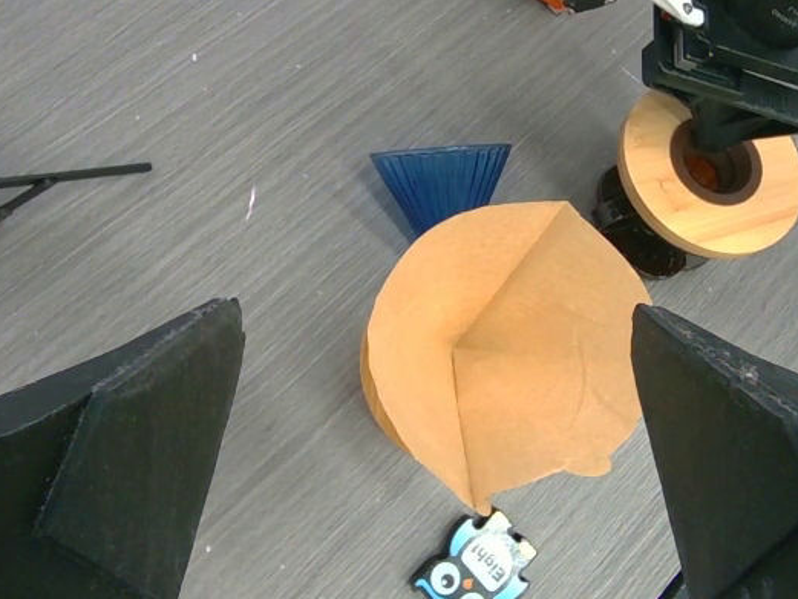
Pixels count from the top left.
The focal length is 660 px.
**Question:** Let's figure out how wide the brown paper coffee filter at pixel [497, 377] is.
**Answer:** 10.2 cm

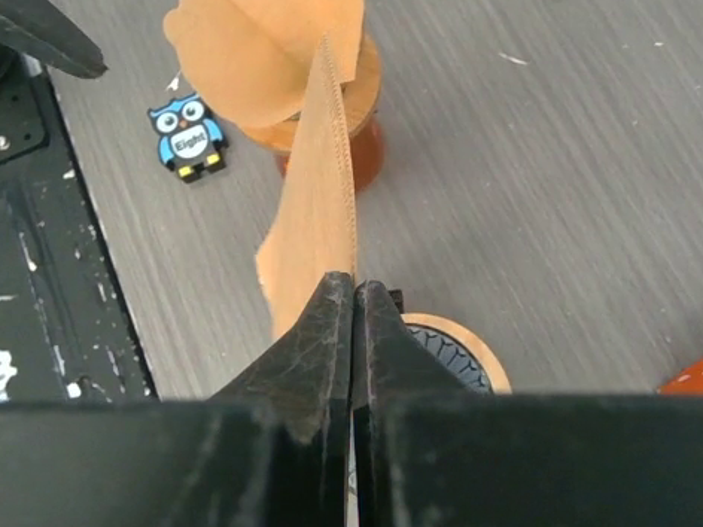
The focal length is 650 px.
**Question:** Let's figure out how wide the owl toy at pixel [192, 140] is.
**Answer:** 5.2 cm

